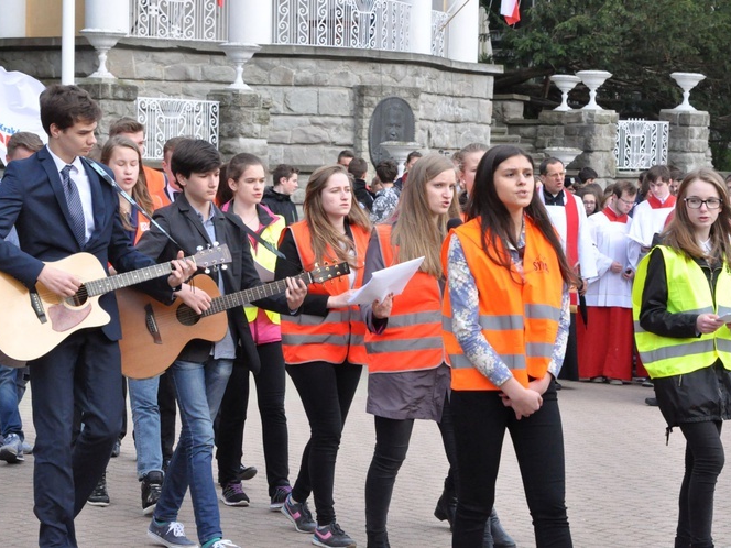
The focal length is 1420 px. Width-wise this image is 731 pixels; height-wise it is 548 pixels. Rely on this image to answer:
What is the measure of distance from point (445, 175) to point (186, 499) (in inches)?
107

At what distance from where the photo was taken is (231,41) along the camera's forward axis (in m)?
21.5

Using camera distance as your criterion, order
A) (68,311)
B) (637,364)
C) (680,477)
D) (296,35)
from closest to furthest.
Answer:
(68,311) < (680,477) < (637,364) < (296,35)

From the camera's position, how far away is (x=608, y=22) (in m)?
28.3

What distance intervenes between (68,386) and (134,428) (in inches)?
81.9

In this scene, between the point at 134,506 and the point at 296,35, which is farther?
the point at 296,35

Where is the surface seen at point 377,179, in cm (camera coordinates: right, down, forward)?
(12, -100, 1498)

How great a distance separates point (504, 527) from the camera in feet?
24.7

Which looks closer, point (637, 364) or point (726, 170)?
point (637, 364)

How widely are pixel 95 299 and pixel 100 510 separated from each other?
6.79 feet

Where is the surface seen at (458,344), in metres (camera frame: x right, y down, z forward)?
(0.35, 0.27, 5.40)

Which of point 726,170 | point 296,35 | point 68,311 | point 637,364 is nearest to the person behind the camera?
point 68,311

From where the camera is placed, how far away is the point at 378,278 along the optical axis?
608 centimetres

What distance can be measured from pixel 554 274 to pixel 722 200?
144cm

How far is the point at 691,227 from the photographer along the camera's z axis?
6.49 metres

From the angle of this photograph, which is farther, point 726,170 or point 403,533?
point 726,170

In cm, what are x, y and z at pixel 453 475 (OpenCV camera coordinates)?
(44, 102, 713)

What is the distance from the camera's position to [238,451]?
8.05 meters

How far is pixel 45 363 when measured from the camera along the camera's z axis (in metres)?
5.96

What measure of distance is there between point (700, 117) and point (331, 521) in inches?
825

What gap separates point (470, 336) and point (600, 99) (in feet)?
87.3

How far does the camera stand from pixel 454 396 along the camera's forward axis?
5.43m

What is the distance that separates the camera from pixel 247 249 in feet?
23.1
